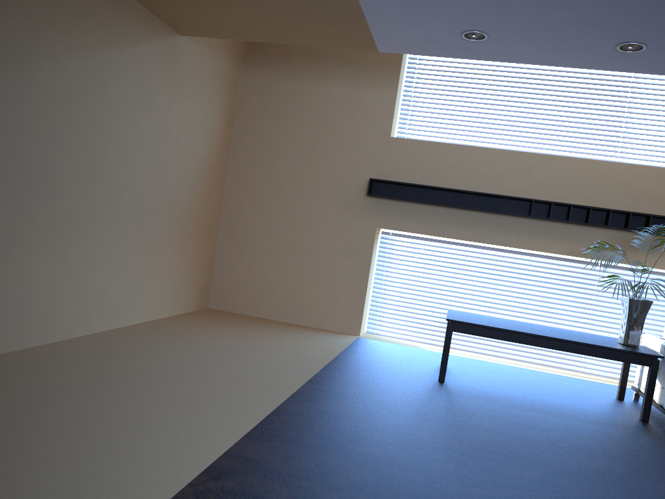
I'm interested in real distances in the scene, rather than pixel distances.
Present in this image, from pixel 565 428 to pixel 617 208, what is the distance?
324cm

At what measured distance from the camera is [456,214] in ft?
23.1

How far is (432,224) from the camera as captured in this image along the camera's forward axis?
710 centimetres

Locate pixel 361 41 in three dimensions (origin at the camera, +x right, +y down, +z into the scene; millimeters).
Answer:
(267, -2061, 5328)

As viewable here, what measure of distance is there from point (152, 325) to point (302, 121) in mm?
3217

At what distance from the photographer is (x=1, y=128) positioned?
391 cm

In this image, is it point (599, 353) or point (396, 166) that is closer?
point (599, 353)

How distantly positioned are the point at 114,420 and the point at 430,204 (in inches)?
186

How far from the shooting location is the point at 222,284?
7704 millimetres

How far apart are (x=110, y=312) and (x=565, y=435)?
13.6 ft

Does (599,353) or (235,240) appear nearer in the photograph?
(599,353)

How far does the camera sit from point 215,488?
2.64 meters

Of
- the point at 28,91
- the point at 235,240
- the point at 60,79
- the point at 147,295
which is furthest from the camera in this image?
the point at 235,240

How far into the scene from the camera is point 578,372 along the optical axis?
7063 mm

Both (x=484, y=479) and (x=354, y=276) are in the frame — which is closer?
(x=484, y=479)

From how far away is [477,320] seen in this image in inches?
223

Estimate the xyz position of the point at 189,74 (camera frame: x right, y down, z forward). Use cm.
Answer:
(-156, -208, 628)

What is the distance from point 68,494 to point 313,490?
3.55 ft

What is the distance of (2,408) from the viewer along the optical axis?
321 centimetres

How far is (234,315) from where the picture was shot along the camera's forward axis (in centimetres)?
745

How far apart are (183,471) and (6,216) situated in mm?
2456

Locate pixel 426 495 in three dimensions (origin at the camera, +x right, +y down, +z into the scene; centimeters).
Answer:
(48, 116, 291)

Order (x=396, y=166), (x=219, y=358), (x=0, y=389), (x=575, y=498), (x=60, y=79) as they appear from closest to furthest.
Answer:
1. (x=575, y=498)
2. (x=0, y=389)
3. (x=60, y=79)
4. (x=219, y=358)
5. (x=396, y=166)
